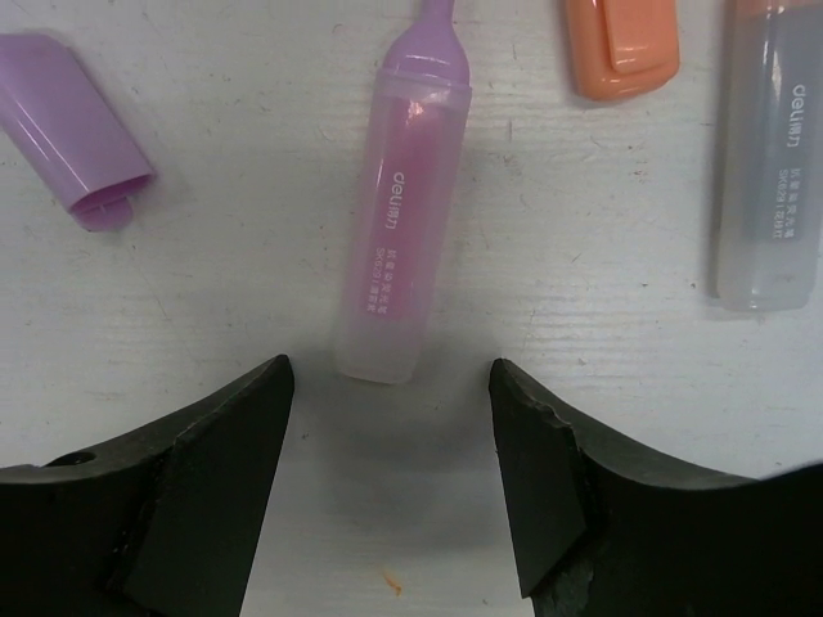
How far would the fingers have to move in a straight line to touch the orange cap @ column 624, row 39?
~10.2 centimeters

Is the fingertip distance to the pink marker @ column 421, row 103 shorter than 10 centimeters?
Yes

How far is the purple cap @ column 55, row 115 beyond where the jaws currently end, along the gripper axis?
~2.6 centimeters

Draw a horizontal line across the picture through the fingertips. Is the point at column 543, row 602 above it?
No

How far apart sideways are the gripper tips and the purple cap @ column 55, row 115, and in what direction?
Left by 7.6 centimeters

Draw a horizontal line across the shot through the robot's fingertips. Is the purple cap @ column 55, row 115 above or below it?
Above

